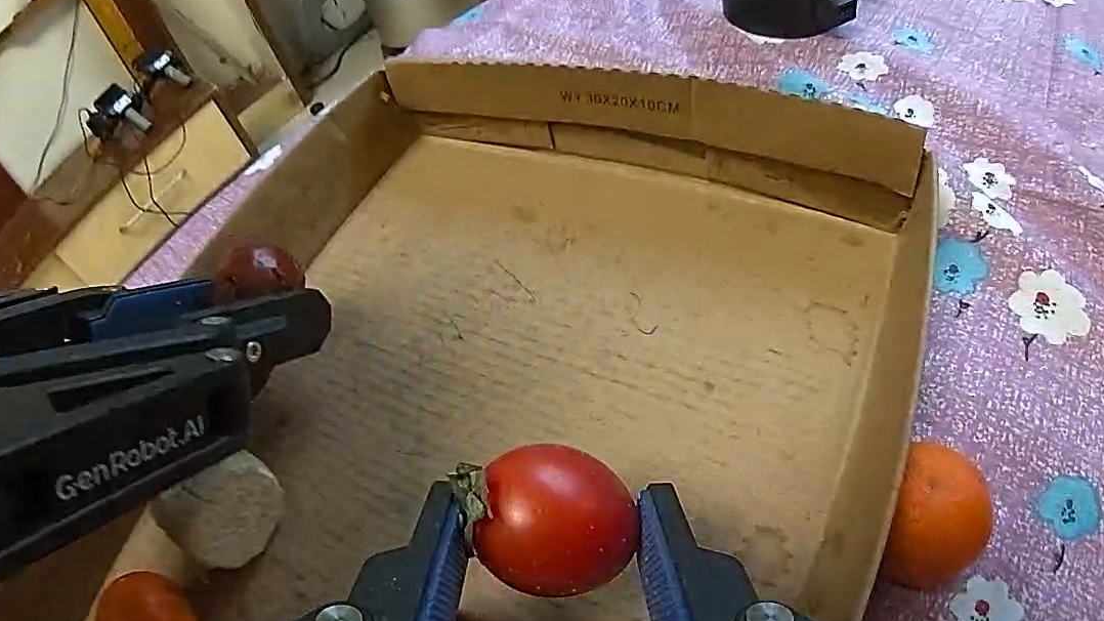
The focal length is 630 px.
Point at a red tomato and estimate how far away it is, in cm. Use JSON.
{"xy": [557, 531], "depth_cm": 10.9}
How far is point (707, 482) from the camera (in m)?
0.147
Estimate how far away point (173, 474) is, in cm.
8.9
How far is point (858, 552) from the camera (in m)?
0.105
